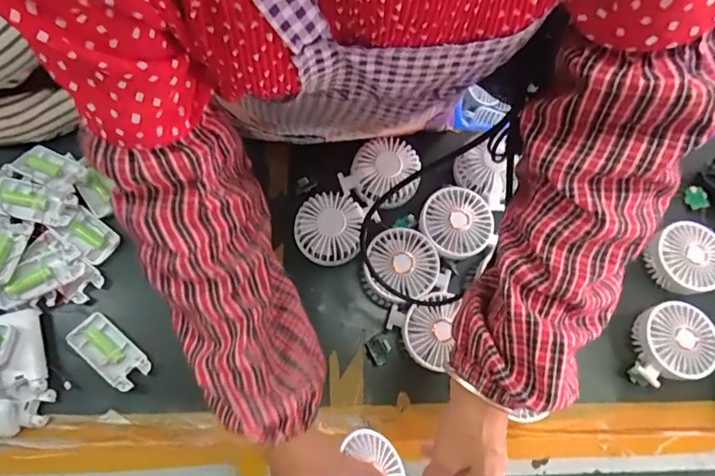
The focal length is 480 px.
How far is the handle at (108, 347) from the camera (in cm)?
55.0
